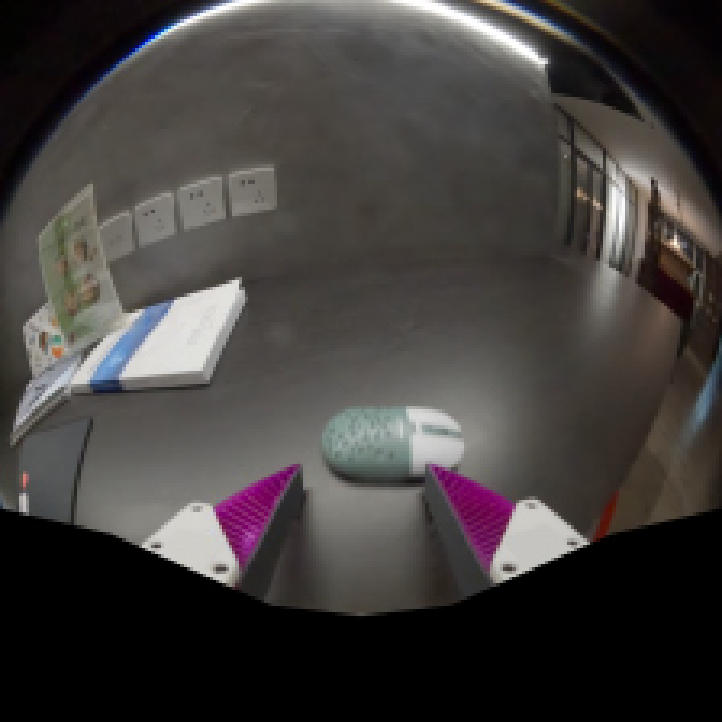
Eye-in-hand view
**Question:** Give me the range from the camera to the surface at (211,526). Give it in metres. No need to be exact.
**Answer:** Seen from the camera, the surface at (211,526) lies at a depth of 0.08 m.

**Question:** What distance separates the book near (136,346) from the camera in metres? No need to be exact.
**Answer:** The book near (136,346) has a depth from the camera of 0.31 m.

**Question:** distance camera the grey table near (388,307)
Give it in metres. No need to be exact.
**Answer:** The camera sees the grey table near (388,307) at a depth of 0.42 m.

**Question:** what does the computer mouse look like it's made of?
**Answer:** it seems to be made of plastic.

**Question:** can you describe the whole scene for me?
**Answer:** a two-tone green and white computer mouse sits on a dark grey table, in front of two gripper fingers with ridged purple pads. on the left there's a white book with a blue band and an upright printed card, with a row of power outlets on the grey wall behind. off to the right, the view opens onto a room with glass panels and lights.

